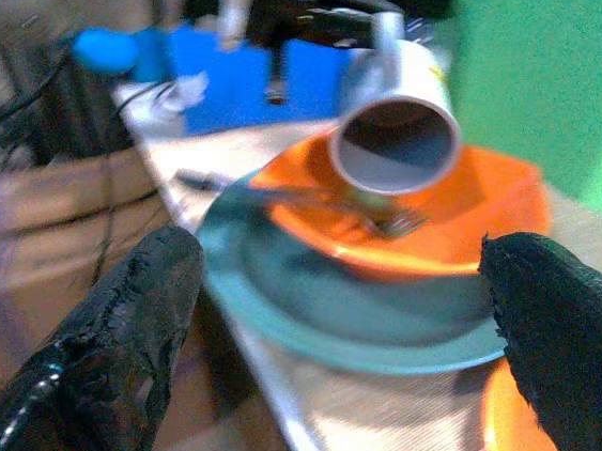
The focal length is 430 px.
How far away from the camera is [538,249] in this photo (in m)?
0.081

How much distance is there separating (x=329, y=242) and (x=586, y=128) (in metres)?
0.285

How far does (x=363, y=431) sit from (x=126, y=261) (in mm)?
162

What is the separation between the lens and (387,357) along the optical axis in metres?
0.207

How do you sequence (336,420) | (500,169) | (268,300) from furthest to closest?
(500,169)
(268,300)
(336,420)

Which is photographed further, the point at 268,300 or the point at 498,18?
the point at 498,18

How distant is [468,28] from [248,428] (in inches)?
31.91

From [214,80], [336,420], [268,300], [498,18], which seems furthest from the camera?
[214,80]

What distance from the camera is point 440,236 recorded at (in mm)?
299

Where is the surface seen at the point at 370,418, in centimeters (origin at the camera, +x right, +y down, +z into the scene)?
(3.3, 9.2, 20.6)

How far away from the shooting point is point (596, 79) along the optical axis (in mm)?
345

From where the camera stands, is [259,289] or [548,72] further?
[548,72]

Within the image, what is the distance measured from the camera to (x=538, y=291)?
77 mm

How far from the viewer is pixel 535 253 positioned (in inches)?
3.19

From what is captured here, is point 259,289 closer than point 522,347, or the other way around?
point 522,347

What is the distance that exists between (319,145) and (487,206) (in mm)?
128

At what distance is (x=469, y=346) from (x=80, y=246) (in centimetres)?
56.7

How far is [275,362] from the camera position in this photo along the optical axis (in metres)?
0.233

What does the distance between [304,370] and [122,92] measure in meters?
0.537

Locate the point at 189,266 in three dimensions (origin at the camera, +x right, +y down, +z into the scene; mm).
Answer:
(-24, 9, 93)

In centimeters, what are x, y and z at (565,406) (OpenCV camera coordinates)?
(4.5, 3.1, 7.3)

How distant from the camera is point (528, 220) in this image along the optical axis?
0.253 meters

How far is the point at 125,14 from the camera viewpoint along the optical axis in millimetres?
242
